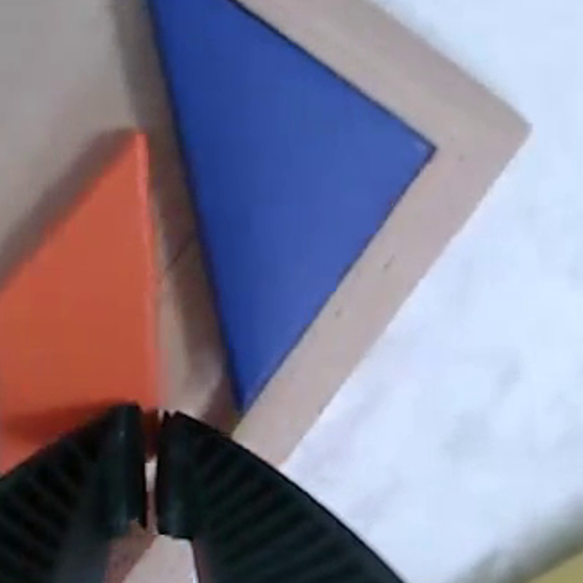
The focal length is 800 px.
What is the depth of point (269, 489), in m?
0.106
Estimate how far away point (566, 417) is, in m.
0.129
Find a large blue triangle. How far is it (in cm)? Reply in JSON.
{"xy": [281, 242], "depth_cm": 11.9}
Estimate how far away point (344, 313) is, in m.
0.122
